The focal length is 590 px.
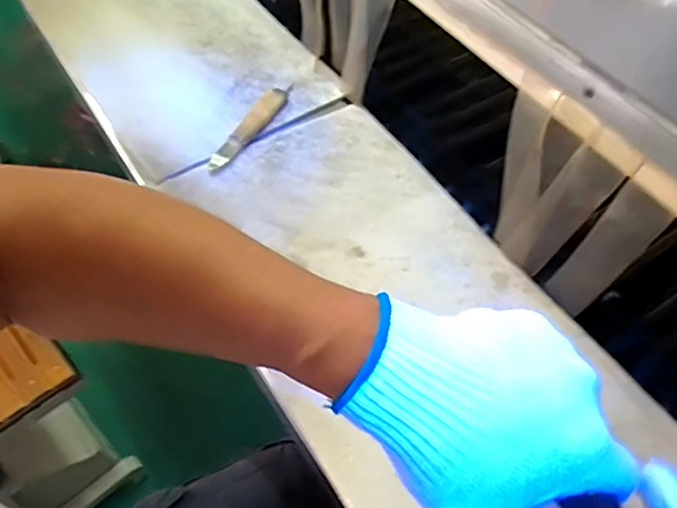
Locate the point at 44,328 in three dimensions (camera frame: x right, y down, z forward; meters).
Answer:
(-0.154, 0.039, 0.309)

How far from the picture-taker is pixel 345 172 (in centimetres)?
74.6

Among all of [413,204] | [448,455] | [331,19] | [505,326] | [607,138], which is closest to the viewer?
[448,455]

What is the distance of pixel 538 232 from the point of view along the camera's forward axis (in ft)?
2.05

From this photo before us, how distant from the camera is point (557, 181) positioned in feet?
1.85

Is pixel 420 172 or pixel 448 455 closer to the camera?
pixel 448 455

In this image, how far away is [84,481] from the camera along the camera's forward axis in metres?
1.12

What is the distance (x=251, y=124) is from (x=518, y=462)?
2.024 ft

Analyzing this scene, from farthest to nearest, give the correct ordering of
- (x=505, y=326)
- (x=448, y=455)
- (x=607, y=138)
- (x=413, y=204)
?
(x=413, y=204)
(x=607, y=138)
(x=505, y=326)
(x=448, y=455)

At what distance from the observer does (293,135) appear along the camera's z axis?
78.6cm

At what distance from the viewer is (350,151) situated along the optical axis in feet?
2.52

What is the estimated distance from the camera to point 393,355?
26.1cm

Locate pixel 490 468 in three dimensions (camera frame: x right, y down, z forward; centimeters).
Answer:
(6.6, 9.4, 25.7)

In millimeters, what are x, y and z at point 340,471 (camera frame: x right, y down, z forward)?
(2, 202, 546)

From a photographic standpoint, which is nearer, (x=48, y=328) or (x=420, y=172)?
(x=48, y=328)

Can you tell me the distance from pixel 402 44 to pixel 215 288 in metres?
0.79

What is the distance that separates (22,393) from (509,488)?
2.597 ft

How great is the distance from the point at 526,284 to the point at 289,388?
0.938ft

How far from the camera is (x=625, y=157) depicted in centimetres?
48.4

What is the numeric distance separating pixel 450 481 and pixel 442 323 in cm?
7.3

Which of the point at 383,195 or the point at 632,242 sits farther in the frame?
the point at 383,195

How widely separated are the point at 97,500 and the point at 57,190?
1.06 m

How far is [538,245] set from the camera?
2.084ft
